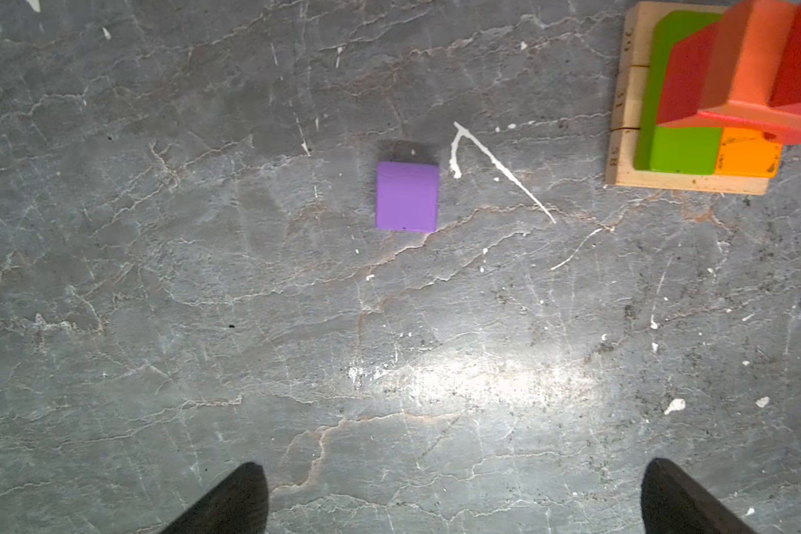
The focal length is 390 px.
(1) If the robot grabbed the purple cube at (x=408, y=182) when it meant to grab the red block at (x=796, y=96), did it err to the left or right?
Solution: Left.
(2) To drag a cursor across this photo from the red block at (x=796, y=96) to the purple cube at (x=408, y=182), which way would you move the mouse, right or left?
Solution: Left.
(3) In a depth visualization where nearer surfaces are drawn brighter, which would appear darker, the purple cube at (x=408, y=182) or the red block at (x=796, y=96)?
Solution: The purple cube.
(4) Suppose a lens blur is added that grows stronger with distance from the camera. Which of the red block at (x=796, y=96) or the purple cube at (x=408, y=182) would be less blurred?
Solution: The red block.
